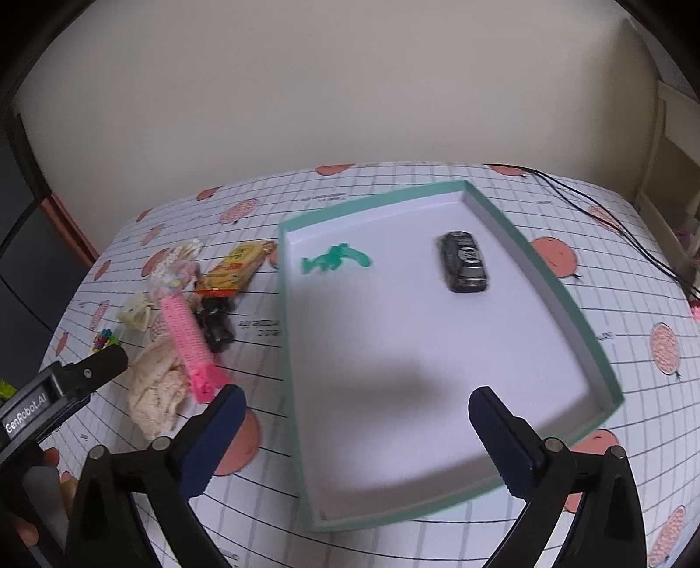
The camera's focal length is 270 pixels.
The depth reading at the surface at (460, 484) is 13.7cm.
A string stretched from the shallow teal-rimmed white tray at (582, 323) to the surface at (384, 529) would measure 20.7cm.
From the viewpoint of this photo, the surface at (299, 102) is 36.9cm away.
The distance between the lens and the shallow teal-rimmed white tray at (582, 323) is 15.4cm.
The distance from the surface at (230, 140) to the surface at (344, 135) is 24.6cm.
